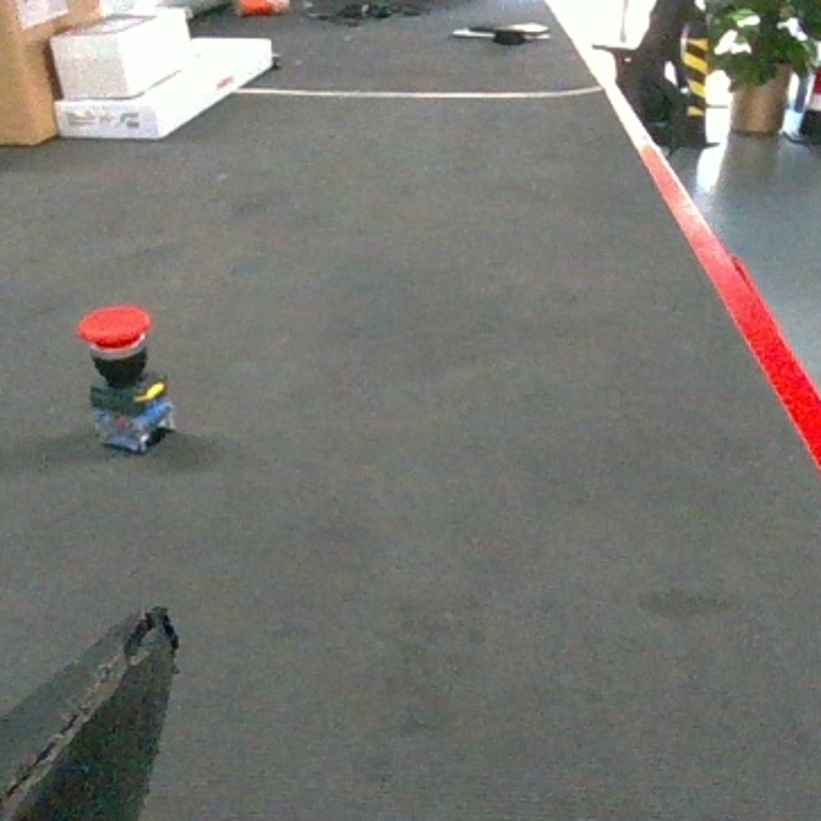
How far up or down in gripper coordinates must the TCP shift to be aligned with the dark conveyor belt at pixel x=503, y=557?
down by 21.0 centimetres

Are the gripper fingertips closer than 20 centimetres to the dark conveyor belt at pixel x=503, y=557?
no

